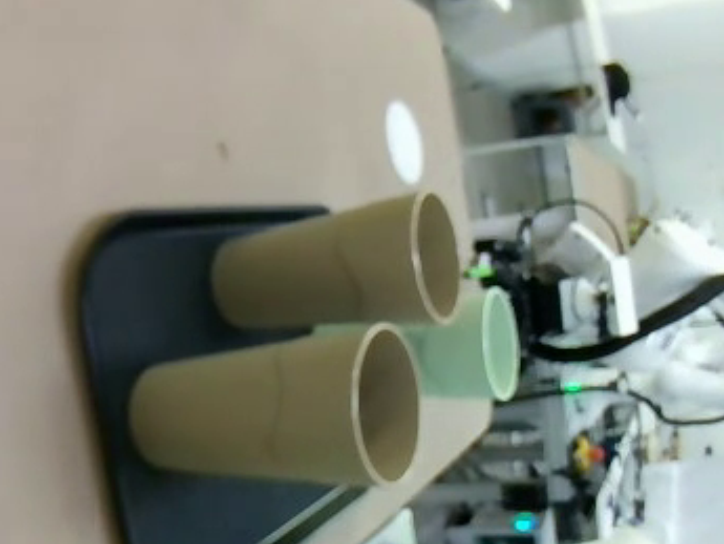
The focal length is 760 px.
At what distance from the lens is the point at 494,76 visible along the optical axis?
4.03 meters

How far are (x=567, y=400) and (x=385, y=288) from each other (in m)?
1.89

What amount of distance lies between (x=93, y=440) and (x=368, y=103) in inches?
20.34

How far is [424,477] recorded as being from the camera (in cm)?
82.2

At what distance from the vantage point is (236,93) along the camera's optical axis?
0.59 m

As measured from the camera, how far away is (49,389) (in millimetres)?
389

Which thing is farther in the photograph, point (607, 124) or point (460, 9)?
point (460, 9)

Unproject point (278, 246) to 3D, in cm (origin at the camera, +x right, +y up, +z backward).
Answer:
(-5.4, 1.7, -49.9)

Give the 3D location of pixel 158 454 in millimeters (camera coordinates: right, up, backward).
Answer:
(-120, -106, -431)

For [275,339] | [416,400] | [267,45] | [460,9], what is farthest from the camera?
[460,9]

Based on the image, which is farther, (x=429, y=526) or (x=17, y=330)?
(x=429, y=526)

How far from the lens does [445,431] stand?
892 mm

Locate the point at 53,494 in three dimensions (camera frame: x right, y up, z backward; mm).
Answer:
(-166, -117, -377)

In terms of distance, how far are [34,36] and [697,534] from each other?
2.34 metres

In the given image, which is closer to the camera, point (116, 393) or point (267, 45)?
point (116, 393)

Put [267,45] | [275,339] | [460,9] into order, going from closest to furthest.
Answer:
[275,339] → [267,45] → [460,9]

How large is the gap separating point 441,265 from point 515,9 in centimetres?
350.2

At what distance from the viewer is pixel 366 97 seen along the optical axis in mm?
814

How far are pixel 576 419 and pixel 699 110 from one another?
3112 millimetres

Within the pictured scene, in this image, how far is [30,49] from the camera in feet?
1.32

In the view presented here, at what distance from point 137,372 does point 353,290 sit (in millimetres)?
141

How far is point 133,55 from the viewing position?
485mm

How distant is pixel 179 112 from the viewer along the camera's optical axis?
524mm
